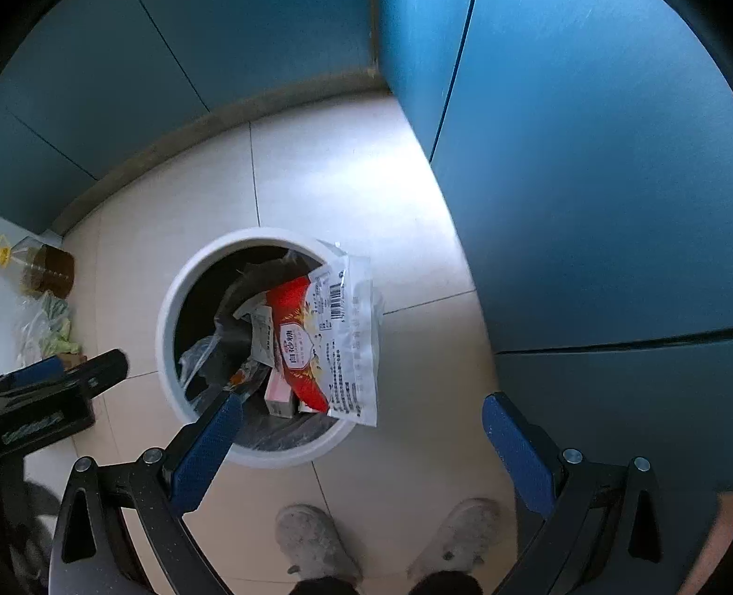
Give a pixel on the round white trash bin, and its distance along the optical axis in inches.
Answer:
(x=169, y=320), 10.2 inches
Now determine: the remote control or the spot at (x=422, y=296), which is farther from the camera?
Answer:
This photo doesn't show any remote control.
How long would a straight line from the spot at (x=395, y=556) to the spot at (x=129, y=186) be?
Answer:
46.2 inches
